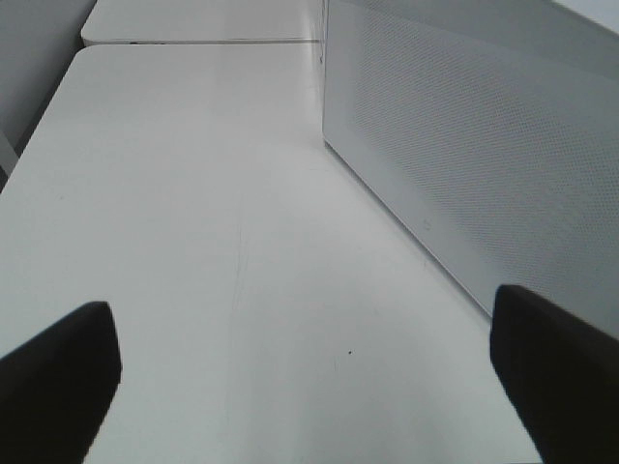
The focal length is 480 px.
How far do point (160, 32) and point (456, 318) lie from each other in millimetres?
582

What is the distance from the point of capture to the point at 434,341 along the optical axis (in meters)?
0.389

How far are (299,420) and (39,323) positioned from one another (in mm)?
231

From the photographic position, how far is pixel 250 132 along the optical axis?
0.563 m

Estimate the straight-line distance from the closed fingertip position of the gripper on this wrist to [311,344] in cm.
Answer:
27.8

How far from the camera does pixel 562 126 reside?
270mm

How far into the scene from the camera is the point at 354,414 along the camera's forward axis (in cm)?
35.2

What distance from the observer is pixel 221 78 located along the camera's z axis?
0.636m

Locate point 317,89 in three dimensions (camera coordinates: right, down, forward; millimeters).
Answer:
(13, -158, 619)

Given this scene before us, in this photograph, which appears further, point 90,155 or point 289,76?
point 289,76

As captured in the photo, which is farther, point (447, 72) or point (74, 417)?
point (447, 72)

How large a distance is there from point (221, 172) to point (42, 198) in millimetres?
183

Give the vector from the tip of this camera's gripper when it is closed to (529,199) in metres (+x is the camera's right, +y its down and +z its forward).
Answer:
(0.144, -0.039, 0.190)

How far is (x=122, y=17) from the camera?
29.05 inches

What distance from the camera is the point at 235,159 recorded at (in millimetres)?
534

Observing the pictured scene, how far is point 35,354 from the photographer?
9.1 cm

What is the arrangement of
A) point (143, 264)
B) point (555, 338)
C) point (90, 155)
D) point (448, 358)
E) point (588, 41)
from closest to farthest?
1. point (555, 338)
2. point (588, 41)
3. point (448, 358)
4. point (143, 264)
5. point (90, 155)

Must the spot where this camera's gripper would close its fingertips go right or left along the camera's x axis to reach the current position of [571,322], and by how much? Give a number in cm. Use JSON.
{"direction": "right", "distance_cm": 5.3}

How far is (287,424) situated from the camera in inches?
13.67

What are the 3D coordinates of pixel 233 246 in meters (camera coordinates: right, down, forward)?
(-0.070, 0.034, 0.453)

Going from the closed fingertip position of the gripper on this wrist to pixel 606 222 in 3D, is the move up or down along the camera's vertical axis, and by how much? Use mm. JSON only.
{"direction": "up", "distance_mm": 25}

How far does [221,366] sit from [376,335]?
0.127m

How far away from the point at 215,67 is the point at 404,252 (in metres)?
0.381

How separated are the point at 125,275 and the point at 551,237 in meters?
0.346

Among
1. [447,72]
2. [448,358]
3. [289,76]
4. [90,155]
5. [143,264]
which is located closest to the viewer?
[447,72]

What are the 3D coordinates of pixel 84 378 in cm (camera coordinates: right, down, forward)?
(-4.8, 3.6, 10.4)
